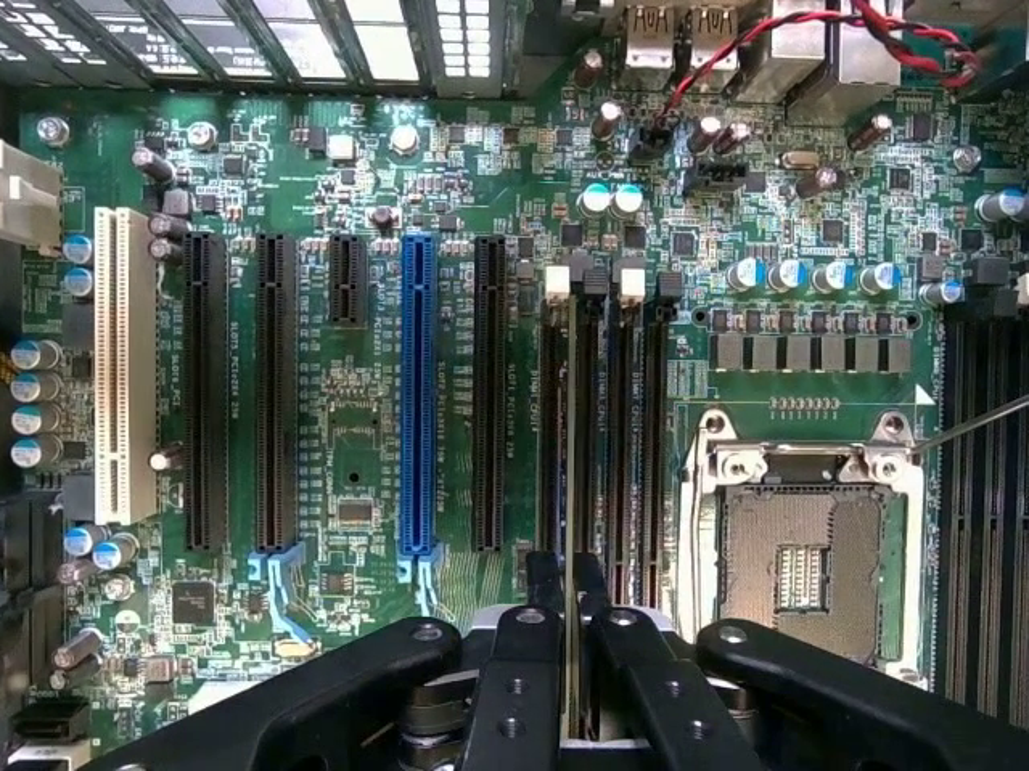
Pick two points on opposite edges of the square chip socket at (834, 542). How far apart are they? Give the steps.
Actual size ≈ 7.6 cm
Endpoints: (679, 541), (922, 543)
Apparent size = √((922 - 679)² + (543 - 541)²) = 243 px
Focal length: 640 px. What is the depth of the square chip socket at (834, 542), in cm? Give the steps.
Distance = focal length · actual size / apparent size = 640 · 7.6 / 243 = 20.0 cm
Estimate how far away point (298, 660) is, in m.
0.187
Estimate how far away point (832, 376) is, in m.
0.192
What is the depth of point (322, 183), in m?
0.185
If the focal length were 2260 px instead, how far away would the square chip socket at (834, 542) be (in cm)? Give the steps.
Distance = focal length · actual size / apparent size = 2260 · 7.6 / 243 = 70.7 cm
